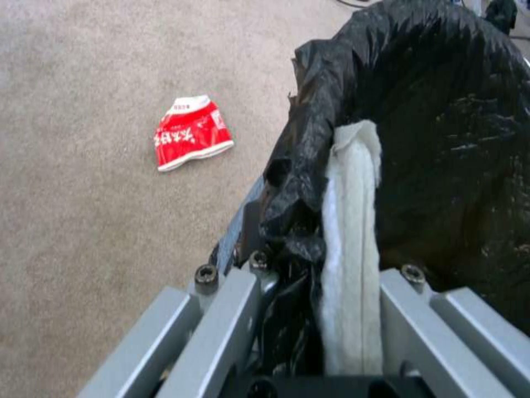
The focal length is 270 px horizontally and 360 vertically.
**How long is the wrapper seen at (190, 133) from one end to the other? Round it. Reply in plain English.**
Measured along its longest side, the wrapper seen at (190, 133) is about 15cm.

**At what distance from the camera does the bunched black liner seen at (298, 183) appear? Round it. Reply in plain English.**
By my estimate, the bunched black liner seen at (298, 183) is 9cm from the camera.

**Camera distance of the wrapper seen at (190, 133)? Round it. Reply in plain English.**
The wrapper seen at (190, 133) appears at a camera distance of 55cm.

